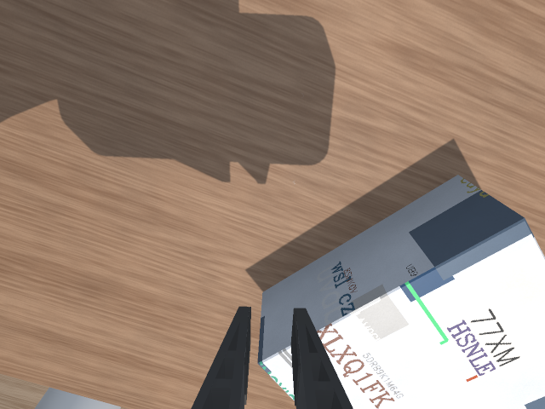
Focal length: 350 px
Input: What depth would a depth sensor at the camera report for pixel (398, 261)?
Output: 18.1 cm
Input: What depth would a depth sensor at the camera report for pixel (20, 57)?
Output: 19.0 cm
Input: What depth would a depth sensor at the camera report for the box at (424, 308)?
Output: 17.0 cm
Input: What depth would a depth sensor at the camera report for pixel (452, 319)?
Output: 17.2 cm
